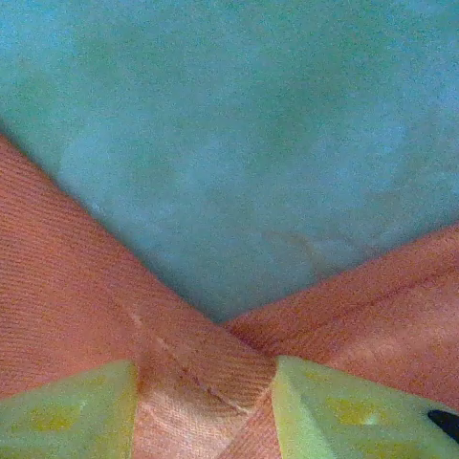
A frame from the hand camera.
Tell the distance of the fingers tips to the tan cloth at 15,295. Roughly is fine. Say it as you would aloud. Fifty-five millimetres
